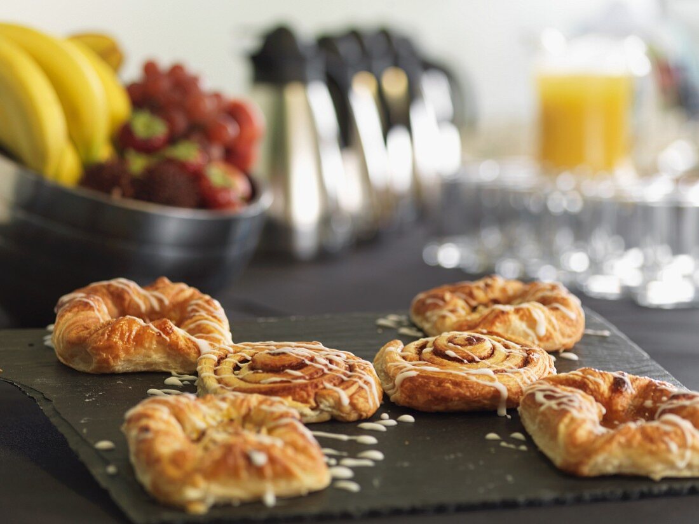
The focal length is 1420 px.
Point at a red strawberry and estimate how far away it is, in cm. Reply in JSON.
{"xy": [224, 187], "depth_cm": 113.7}
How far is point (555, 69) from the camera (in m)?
1.501
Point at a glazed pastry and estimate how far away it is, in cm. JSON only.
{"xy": [222, 451], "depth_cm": 77.1}
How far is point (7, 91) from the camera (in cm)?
108.5
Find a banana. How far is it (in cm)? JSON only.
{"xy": [110, 86], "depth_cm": 116.8}
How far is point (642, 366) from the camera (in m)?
0.949
